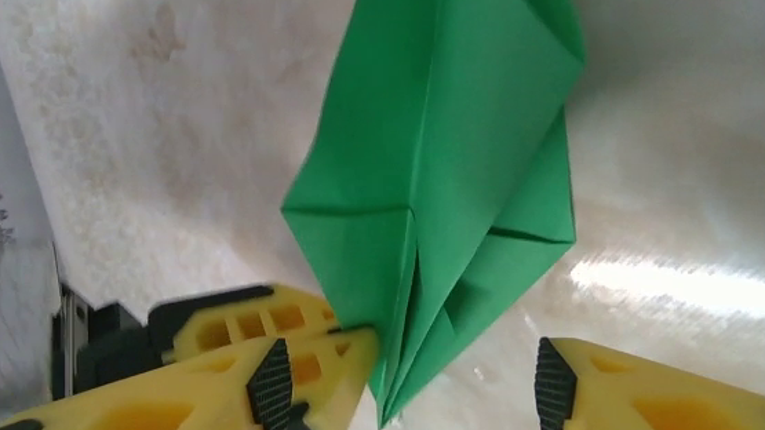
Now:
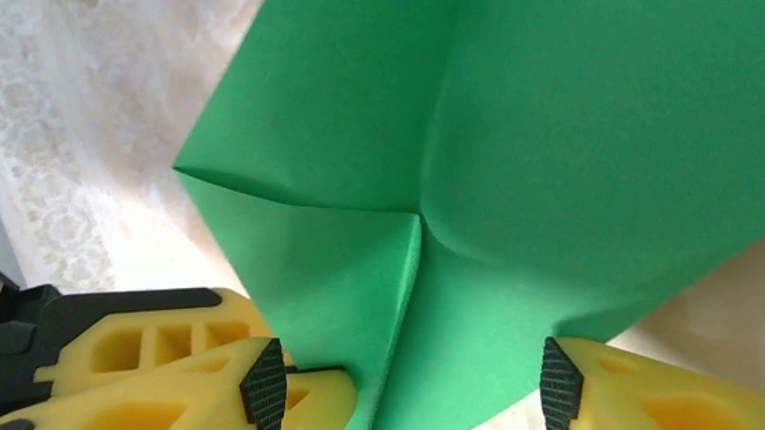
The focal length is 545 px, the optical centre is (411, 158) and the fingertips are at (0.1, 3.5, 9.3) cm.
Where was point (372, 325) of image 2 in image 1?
[387, 292]
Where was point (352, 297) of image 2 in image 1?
[375, 274]
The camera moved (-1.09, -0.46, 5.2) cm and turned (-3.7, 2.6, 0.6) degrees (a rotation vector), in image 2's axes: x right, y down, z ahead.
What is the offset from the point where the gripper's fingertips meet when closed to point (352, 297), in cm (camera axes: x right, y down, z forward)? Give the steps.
Same point in image 1: (375, 274)
Lens distortion: small
With the camera's turn undone = (375, 274) rotated by (3.7, -2.6, -0.6) degrees = (352, 239)
Shift in y = 239 - 297 = -58 px
Pixels from centre = 239 - 158 = 81 px
Depth = (focal length * move down - pixels from centre * move ahead) / shift = (545 * (-0.46) - 81 * 5.2) / (-58) = (-250.7 - 421.2) / (-58) = -671.9 / (-58) = 11.6 cm
Right of the camera = (x - centre x) * depth / focal length = (352 - 411) * 11.6 / 545 = -1.3 cm
Down from the camera = (y - centre y) * depth / focal length = (297 - 158) * 11.6 / 545 = 3.0 cm
From the fingertips = (right, down, depth) - fingertips = (-1.3, 3.0, 11.6) - (0.1, 3.5, 9.3) = (-1.4, -0.5, 2.3) cm
Would the fingertips close on that exact spot? no
